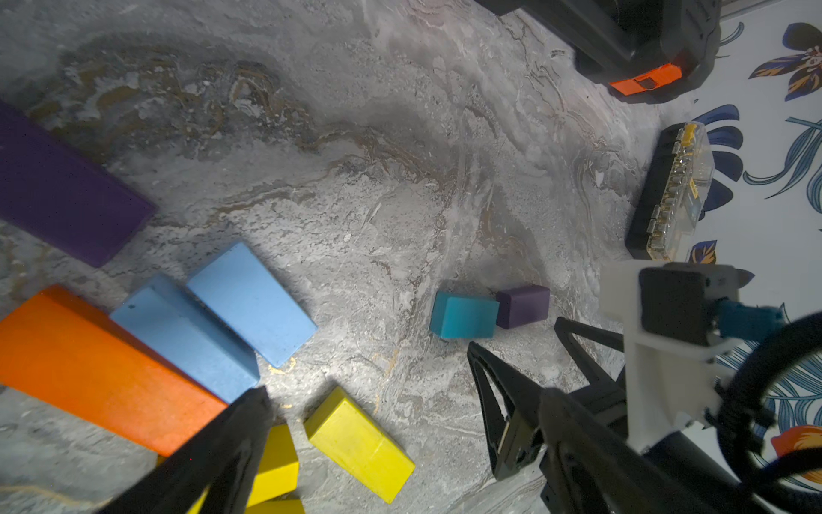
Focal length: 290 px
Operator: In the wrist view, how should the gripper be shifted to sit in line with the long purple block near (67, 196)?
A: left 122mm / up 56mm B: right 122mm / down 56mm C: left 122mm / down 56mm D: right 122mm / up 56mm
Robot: A
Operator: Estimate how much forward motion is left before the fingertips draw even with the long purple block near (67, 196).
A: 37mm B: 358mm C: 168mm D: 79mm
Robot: A
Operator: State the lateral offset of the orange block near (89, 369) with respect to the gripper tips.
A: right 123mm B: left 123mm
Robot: B
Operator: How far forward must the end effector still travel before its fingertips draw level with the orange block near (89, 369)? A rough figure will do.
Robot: 17mm
